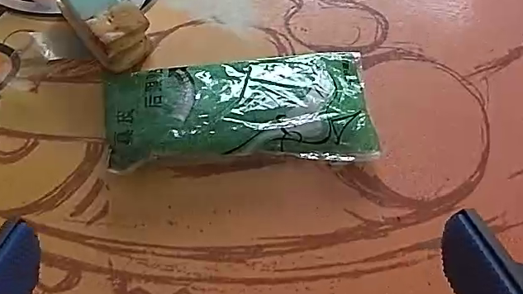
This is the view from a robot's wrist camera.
In camera coordinates, the green wrapper has a depth of 16.1 centimetres.
The longest measurement of the green wrapper is around 8.6 centimetres.
